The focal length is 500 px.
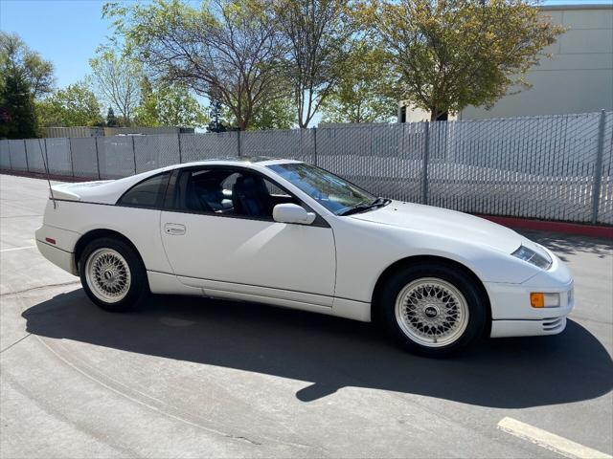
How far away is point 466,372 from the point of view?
142 inches

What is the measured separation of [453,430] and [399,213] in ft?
6.43

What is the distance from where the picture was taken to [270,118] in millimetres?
51812

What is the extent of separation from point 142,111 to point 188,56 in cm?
3558

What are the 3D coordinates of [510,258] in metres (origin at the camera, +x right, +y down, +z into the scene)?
(1.47, 0.21, 3.60)

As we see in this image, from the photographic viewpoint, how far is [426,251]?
145 inches

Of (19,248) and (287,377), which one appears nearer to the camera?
(287,377)

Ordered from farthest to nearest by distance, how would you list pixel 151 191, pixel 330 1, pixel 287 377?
1. pixel 330 1
2. pixel 151 191
3. pixel 287 377

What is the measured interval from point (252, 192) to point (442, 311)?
6.74ft

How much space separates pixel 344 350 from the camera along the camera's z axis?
4.01 meters

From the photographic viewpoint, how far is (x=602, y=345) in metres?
4.11

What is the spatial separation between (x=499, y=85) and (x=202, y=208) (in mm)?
17232

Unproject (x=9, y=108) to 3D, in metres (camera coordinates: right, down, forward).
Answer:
(-23.13, -9.42, 39.09)

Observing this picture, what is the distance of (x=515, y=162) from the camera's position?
10250mm

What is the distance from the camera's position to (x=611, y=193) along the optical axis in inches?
356

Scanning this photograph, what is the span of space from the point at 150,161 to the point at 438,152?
40.9 feet

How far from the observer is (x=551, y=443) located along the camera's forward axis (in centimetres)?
277

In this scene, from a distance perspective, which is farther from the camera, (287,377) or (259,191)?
(259,191)

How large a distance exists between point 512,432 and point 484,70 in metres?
15.9

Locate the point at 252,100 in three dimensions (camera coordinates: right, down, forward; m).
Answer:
(-2.23, -5.32, 20.75)

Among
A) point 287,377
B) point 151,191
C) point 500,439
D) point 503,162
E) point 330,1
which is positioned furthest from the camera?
point 330,1

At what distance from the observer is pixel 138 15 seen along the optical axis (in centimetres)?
1806

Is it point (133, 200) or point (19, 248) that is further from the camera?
point (19, 248)
